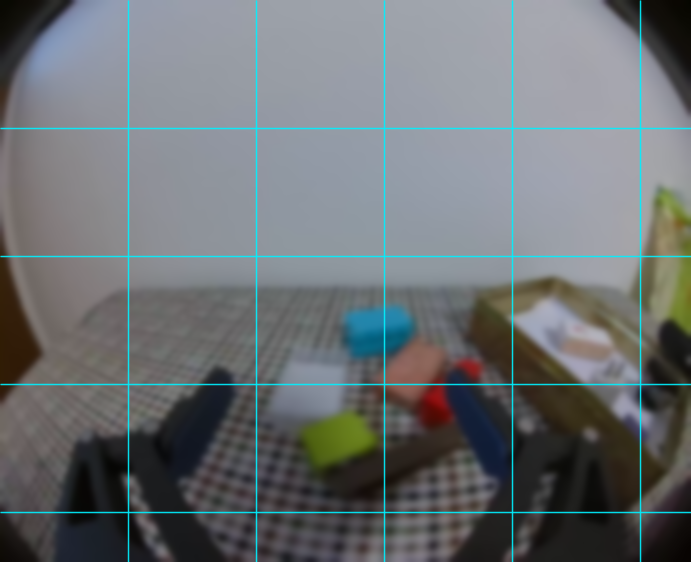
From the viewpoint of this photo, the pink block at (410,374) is 0.209m away.
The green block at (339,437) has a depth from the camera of 0.158m.
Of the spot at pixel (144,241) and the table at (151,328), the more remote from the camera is the spot at pixel (144,241).
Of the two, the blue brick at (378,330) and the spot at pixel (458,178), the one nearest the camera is the blue brick at (378,330).
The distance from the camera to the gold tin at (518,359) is 0.193m.
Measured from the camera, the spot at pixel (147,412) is 0.183m away.
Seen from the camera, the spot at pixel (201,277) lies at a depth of 0.418m.
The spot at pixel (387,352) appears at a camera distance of 0.262m.
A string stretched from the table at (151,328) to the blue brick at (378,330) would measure 0.314m.
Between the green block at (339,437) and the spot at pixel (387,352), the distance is 0.120m.
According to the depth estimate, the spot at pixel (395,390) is 0.196m from the camera.
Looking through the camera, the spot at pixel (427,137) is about 0.305m away.
